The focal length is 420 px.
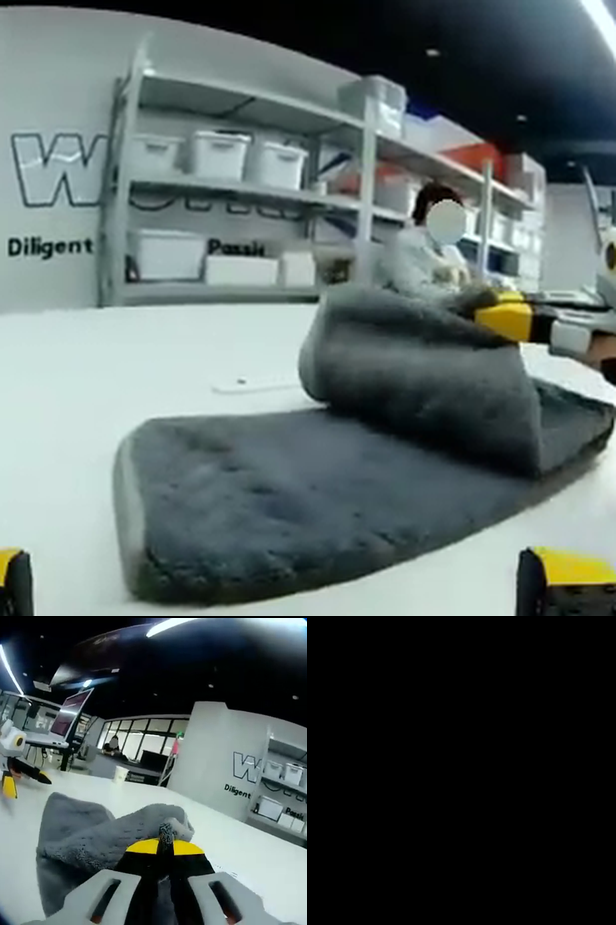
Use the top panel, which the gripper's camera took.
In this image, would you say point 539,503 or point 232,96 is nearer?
point 539,503

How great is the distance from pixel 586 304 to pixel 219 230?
105.58 inches

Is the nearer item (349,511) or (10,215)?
(349,511)

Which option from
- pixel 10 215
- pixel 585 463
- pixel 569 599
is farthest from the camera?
pixel 10 215

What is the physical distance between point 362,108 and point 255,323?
102.01 inches

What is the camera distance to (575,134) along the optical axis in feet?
13.201

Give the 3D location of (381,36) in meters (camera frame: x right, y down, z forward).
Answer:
(0.612, -2.147, 2.800)

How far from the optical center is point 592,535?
0.165 meters

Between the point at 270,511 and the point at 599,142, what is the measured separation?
5793mm

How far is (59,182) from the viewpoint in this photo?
6.955 ft

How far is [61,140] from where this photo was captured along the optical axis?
2081mm

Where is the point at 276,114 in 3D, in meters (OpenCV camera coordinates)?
(-0.180, -1.257, 2.534)

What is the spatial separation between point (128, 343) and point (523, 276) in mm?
4897

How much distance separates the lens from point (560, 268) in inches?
213.98

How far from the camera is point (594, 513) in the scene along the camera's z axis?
0.187m

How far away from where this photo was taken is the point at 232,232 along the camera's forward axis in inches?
112.72

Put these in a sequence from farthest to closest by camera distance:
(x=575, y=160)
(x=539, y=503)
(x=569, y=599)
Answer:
(x=575, y=160)
(x=539, y=503)
(x=569, y=599)

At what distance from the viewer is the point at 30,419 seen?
0.837 ft

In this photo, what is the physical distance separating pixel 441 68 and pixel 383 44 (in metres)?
0.636

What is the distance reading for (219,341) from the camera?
1.936 feet

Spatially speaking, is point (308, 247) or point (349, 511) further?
point (308, 247)

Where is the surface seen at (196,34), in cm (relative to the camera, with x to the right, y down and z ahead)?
(-72.1, -197.3, 247.8)

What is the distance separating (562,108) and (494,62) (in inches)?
46.53
